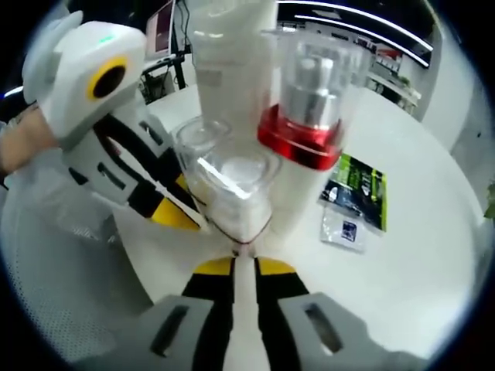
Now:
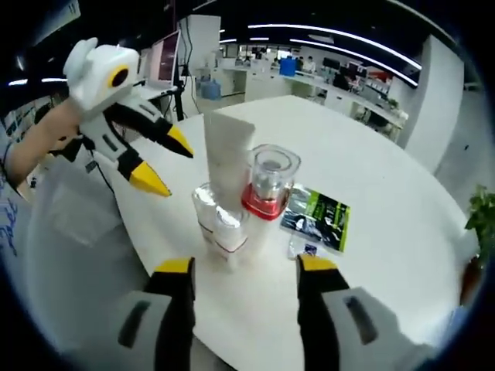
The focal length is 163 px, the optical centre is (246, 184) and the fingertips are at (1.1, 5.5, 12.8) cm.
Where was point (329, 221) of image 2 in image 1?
[367, 191]
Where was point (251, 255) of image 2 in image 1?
[273, 240]
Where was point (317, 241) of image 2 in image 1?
[356, 217]
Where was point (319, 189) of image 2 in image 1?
[349, 153]
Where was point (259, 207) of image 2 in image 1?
[299, 140]
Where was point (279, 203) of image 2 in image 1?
[331, 132]
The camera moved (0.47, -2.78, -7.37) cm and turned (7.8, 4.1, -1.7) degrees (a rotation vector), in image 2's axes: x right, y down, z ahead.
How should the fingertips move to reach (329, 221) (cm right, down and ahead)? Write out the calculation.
Same point in image 1: (367, 191)
Lens distortion: too large to triangulate
Depth by eye ≈ 26.9 cm
Right of the camera ≈ 15.4 cm
Down from the camera ≈ 6.9 cm
From the fingertips = (right, down, depth) − fingertips = (15.4, 6.9, 26.9) − (1.1, 5.5, 12.8) = (14.3, 1.4, 14.1) cm
Between the fingers? no
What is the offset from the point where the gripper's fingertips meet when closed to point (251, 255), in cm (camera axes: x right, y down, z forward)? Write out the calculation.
Same point in image 1: (273, 240)
Lens distortion: too large to triangulate
Depth by eye ≈ 20.5 cm
Right of the camera ≈ 0.7 cm
Down from the camera ≈ 9.6 cm
From the fingertips = (right, down, depth) − fingertips = (0.7, 9.6, 20.5) − (1.1, 5.5, 12.8) = (-0.4, 4.1, 7.7) cm
Between the fingers? no
